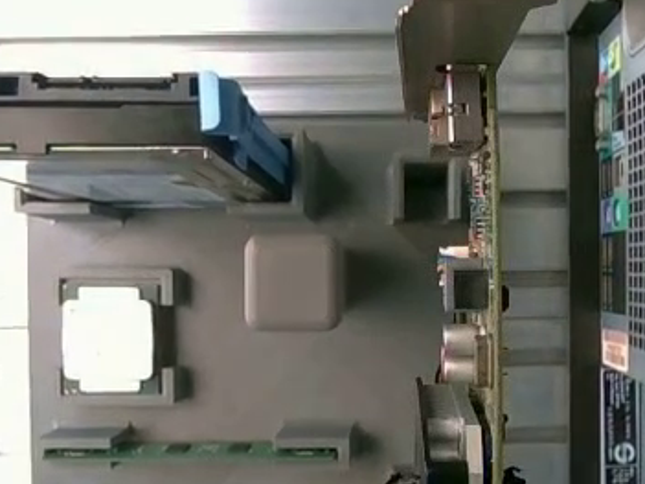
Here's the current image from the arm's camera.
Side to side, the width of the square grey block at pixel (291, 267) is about three centimetres.
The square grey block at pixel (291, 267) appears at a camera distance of twenty-two centimetres.
